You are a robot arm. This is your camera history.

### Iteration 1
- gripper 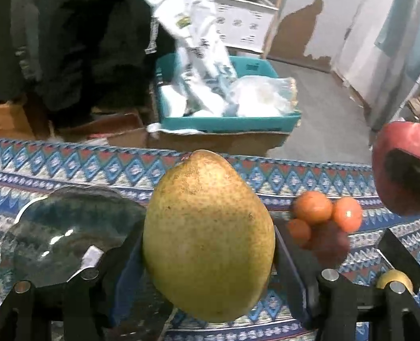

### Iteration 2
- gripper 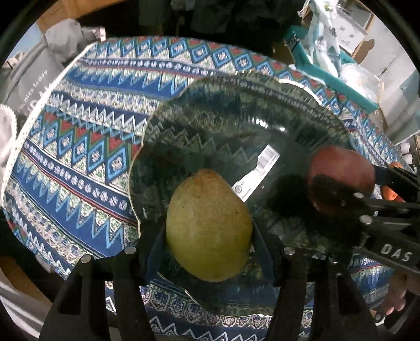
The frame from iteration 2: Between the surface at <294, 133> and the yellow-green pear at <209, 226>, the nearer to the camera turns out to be the yellow-green pear at <209, 226>.
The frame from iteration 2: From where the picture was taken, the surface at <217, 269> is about 0.084 m away.
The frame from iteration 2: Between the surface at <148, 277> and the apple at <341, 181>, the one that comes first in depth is the surface at <148, 277>.
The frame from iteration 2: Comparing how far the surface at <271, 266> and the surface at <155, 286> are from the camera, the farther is the surface at <155, 286>.
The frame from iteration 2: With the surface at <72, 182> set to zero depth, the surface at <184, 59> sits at 0.047 m.
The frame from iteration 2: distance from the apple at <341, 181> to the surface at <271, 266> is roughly 0.081 m
